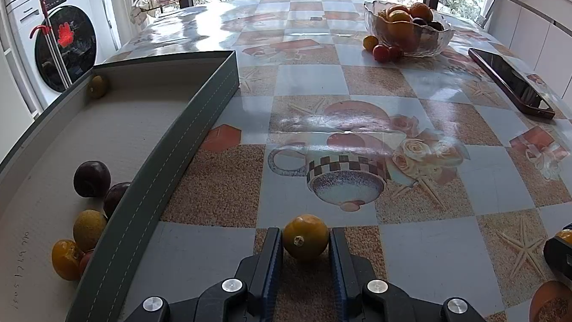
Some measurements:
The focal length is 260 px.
Operator: Which is at less depth: the reddish case or the small yellow-orange round fruit?
A. the small yellow-orange round fruit
B. the reddish case
Robot: A. the small yellow-orange round fruit
Operator: What's the actual width across the small yellow-orange round fruit?
A. 1.8 in
B. 0.4 in
C. 0.8 in
D. 0.2 in
Robot: C. 0.8 in
Operator: need distance the small yellow-orange round fruit at (305, 237) to the reddish case at (513, 82)
A. 24.5 in
B. 13.6 in
Robot: B. 13.6 in
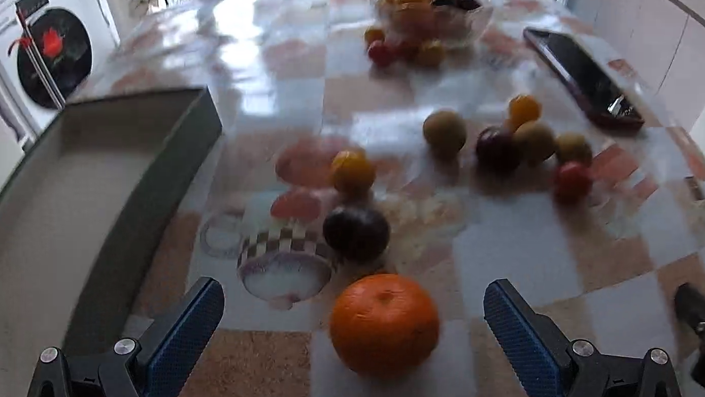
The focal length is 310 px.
Operator: Which is at less depth: the small yellow-orange fruit or the dark plum?
A. the dark plum
B. the small yellow-orange fruit
Robot: A. the dark plum
Operator: What's the actual width across the dark plum?
A. 1.1 in
B. 4.7 in
C. 9.6 in
D. 2.3 in
Robot: A. 1.1 in
Operator: need distance the dark plum at (356, 232) to the small yellow-orange fruit at (351, 169)
A. 0.9 in
B. 0.5 in
C. 1.4 in
D. 0.3 in
Robot: C. 1.4 in
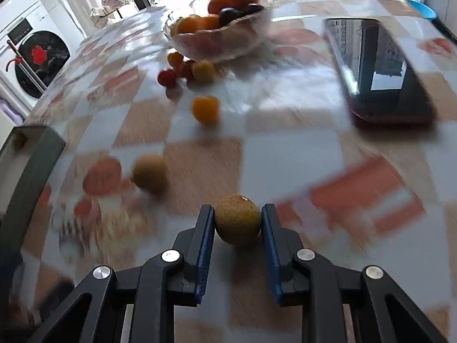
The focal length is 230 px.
Operator: Which is at less depth: the brown-green round fruit at (237, 219) or the small orange fruit at (205, 109)?
A. the small orange fruit
B. the brown-green round fruit
Robot: B. the brown-green round fruit
Operator: What's the actual width across the small orange fruit at (205, 109)?
A. 0.9 in
B. 1.5 in
Robot: A. 0.9 in
Operator: need distance the brown-green round fruit at (237, 219) to the dark phone at (377, 68)
A. 6.6 in
B. 15.0 in
C. 10.0 in
D. 4.4 in
Robot: A. 6.6 in
